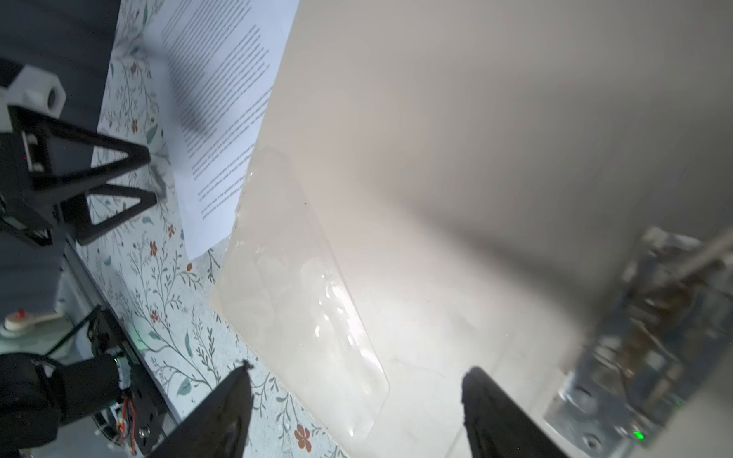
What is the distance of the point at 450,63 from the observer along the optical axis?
16.5cm

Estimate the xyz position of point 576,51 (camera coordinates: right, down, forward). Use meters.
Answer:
(0.102, -0.081, 0.137)

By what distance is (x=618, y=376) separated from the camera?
125mm

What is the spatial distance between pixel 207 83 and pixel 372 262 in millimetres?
254

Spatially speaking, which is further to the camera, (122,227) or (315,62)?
(122,227)

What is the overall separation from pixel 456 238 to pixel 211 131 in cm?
26.1

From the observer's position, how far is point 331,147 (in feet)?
0.675

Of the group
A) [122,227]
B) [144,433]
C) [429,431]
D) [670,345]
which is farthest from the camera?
[122,227]

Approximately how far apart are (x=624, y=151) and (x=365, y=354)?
174 mm

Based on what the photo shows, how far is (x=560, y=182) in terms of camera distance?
0.457 feet

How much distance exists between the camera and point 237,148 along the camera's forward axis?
259 mm

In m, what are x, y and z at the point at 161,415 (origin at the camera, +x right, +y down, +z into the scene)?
(-0.237, 0.202, 0.317)

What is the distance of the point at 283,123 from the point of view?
0.230 meters

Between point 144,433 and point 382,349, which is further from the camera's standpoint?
point 144,433

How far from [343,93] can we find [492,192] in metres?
0.123

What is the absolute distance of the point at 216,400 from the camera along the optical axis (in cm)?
7.6

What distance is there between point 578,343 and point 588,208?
0.060 m

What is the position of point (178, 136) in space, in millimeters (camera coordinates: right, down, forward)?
(-216, -99, 310)

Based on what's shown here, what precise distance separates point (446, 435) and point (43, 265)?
716mm

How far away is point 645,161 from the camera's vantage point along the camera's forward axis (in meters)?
0.125

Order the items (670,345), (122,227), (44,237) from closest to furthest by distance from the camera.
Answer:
1. (670,345)
2. (44,237)
3. (122,227)

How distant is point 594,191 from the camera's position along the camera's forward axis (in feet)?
0.437

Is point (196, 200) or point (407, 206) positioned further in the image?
point (196, 200)
